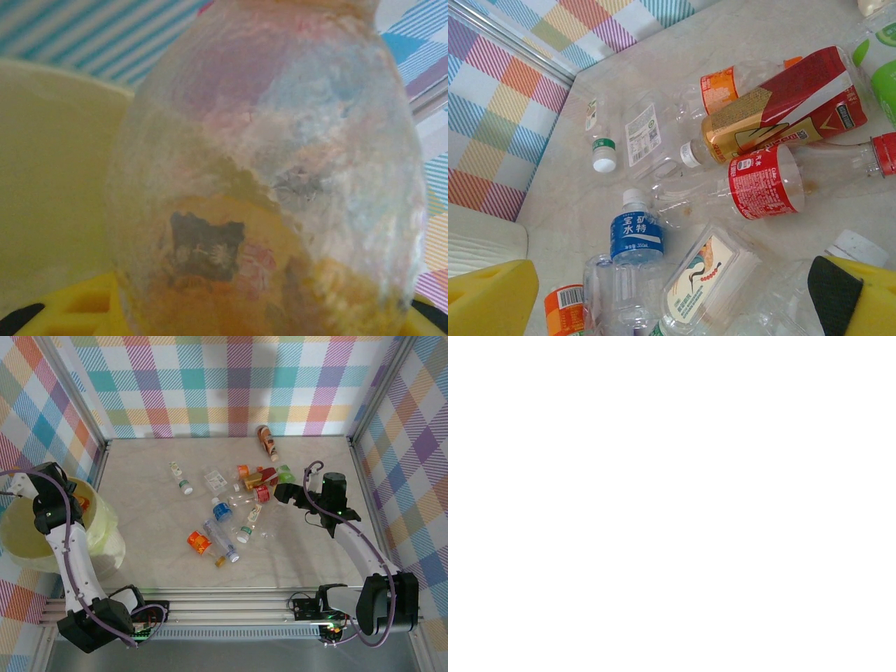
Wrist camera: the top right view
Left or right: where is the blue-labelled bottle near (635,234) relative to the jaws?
Confirmed: left.

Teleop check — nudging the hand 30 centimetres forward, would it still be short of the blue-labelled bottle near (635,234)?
nope

